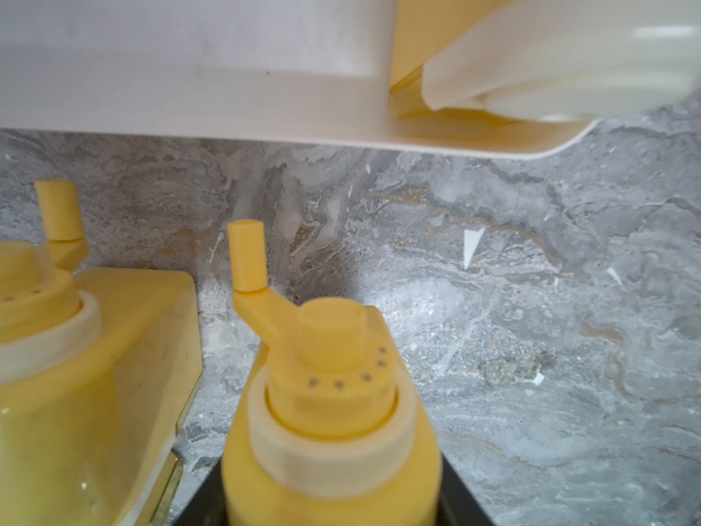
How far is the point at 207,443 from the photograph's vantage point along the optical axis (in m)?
0.161

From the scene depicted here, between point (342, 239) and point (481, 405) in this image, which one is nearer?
point (342, 239)

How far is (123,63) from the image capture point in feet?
0.339

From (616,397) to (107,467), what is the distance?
260 mm

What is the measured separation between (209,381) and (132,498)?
6.6 cm

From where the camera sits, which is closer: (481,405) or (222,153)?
(222,153)

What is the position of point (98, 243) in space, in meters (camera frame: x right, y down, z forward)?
(-0.110, -0.008, 0.121)

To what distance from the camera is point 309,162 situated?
12.5cm

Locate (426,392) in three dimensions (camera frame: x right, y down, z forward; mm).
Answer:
(43, 70, 171)

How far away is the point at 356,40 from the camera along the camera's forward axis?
0.369ft

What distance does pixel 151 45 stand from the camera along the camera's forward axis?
10.3cm

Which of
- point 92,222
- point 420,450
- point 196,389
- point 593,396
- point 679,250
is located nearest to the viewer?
point 420,450

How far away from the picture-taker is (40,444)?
6.0 centimetres

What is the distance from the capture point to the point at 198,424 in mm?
156

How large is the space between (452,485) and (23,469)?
95 millimetres

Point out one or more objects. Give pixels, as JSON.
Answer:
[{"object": "yellow pencil sharpener", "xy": [327, 409]}]

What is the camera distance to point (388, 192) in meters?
0.133

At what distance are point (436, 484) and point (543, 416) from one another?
6.73 inches
